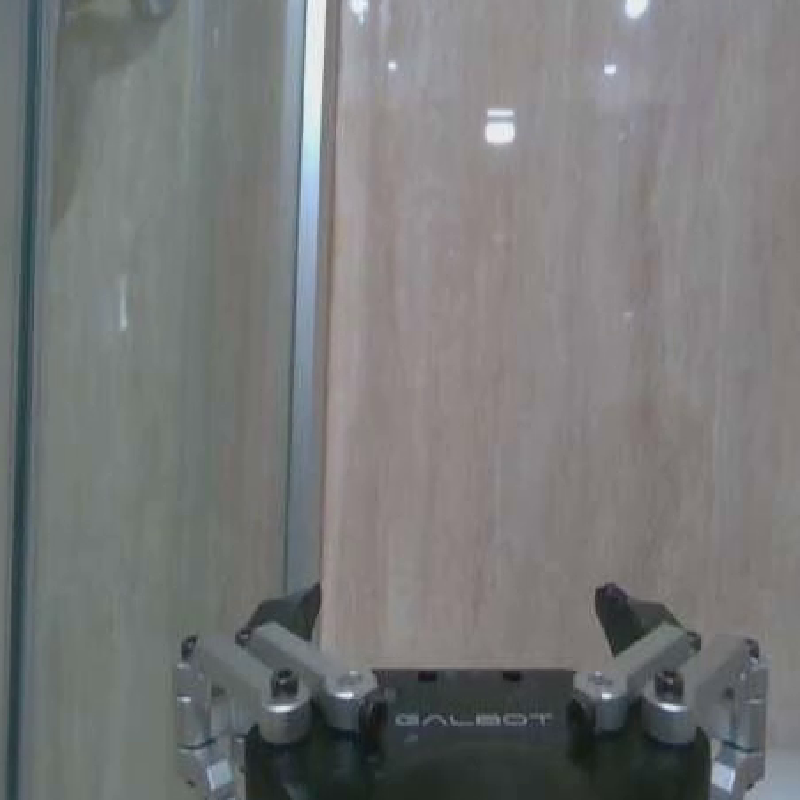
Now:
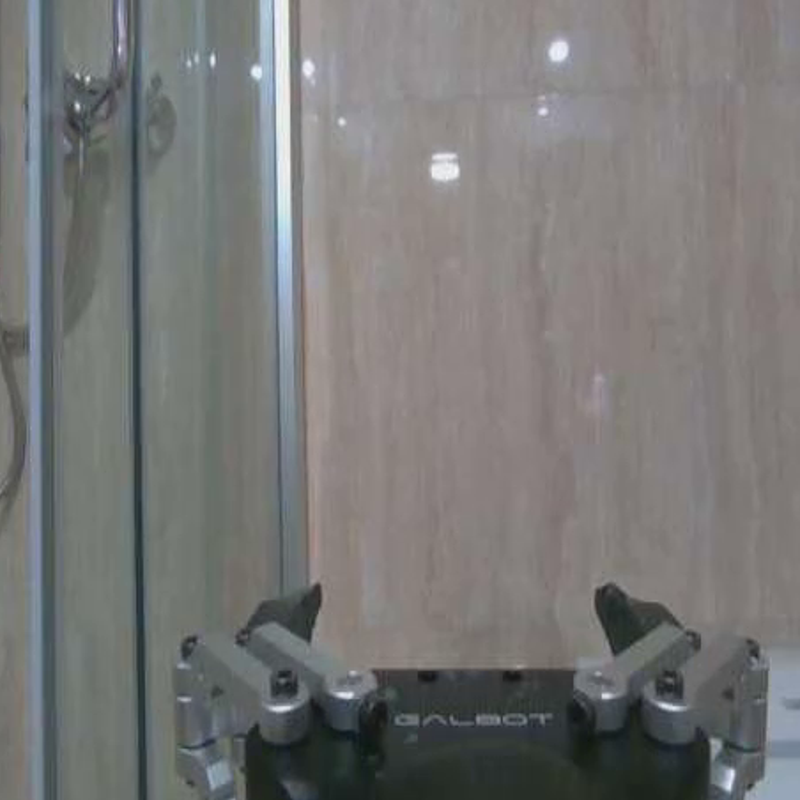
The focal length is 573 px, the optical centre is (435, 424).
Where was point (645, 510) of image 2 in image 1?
[774, 546]
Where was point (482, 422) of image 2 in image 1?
[558, 404]
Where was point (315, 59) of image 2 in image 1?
out of view
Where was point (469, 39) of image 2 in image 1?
out of view
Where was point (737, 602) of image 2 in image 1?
out of view
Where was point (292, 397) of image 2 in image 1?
[313, 348]
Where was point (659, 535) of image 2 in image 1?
[792, 581]
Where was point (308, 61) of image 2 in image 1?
out of view
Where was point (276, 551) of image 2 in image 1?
[283, 545]
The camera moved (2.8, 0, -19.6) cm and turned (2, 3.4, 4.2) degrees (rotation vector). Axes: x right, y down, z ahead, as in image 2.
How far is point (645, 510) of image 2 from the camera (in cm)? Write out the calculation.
Match in image 1: (774, 546)
Lens distortion: small, but non-square pixels can throw off triangulation
Depth by eye ≈ 79.6 cm
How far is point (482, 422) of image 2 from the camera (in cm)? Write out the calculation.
Match in image 1: (558, 404)
Lens distortion: small
Without the rotation = (558, 404) rotated by (-2, -3.4, -4.2) degrees = (522, 416)
Parallax in x = 522 − 482 = 40 px
Pixels from centre = 522 − 435 = 87 px
Depth = (focal length × move right − pixels from centre × move ahead) ÷ parallax = (573 × 2.8 − 87 × (-19.6)) ÷ 40 = (1604.4 − (-1705.2)) ÷ 40 = 3309.6 ÷ 40 = 82.7 cm
